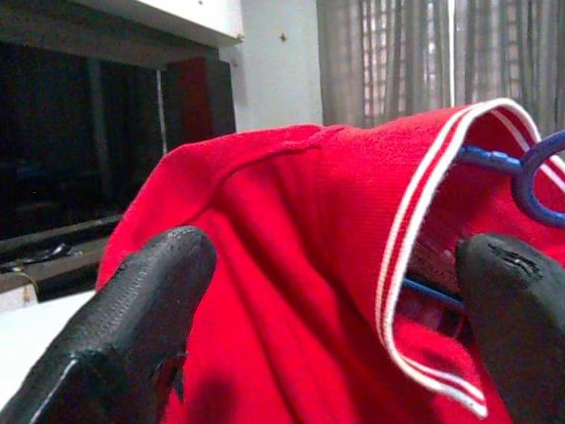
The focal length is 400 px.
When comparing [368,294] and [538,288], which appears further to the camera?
[368,294]

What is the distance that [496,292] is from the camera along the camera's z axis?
0.080 meters

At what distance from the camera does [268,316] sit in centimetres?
14.6

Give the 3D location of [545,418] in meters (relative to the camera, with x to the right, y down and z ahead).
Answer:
(0.044, 0.035, 0.065)

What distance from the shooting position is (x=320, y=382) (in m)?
0.134

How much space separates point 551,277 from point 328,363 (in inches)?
3.33

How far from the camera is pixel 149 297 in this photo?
0.230 ft

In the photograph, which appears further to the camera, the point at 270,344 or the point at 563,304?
the point at 270,344

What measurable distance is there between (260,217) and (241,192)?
0.56 inches

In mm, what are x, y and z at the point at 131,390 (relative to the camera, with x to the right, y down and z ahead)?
(-24, 29, 64)

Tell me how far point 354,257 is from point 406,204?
2.6 centimetres

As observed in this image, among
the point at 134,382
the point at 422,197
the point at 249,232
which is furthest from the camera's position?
the point at 249,232

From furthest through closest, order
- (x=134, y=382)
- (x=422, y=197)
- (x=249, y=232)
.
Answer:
1. (x=249, y=232)
2. (x=422, y=197)
3. (x=134, y=382)

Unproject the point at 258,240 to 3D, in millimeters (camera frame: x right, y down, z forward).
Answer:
(-9, 11, 155)

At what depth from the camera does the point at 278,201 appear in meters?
0.157

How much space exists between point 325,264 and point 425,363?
0.152 ft

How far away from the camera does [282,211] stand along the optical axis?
15.5 centimetres

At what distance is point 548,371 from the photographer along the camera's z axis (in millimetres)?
64

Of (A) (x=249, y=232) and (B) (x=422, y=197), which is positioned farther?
(A) (x=249, y=232)

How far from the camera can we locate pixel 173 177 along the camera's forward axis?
0.197 meters

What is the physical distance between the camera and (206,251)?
0.095 m

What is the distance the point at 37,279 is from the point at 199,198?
1251 mm

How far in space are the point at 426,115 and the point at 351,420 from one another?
0.106 metres
